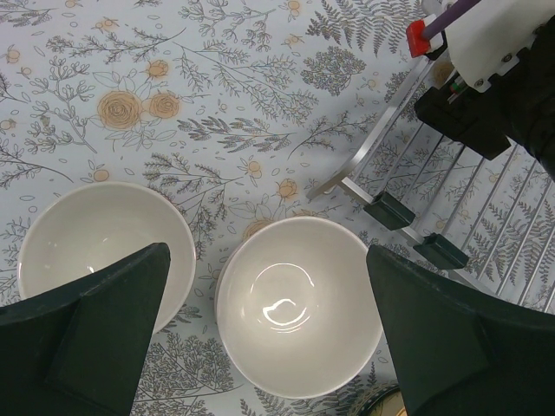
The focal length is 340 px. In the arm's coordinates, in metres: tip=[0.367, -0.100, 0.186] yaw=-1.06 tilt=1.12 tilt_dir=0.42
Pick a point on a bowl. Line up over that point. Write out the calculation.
Bowl: at (299, 325)
Where the gripper would land: (244, 266)
Offset right in the image: about 0.053 m
Offset up in the image: about -0.043 m
Image right, in the arm's axes = (cos(yaw), sin(yaw)) = (cos(-1.06), sin(-1.06)) = (0.489, -0.872)
Image up, in the arm's axes = (-sin(yaw), cos(yaw)) = (0.872, 0.489)
Move = offset right * image right + offset up * image up = 0.053 * (0.489, -0.872) + (-0.043) * (0.872, 0.489) = (-0.012, -0.067) m
Target = tip + move = (0.367, -0.100) + (-0.012, -0.067) = (0.355, -0.167) m
Length of the move = sqrt((-0.012)^2 + (-0.067)^2) = 0.068 m
Lined up already (within 0.02 m)? 0.068 >= 0.02, so no
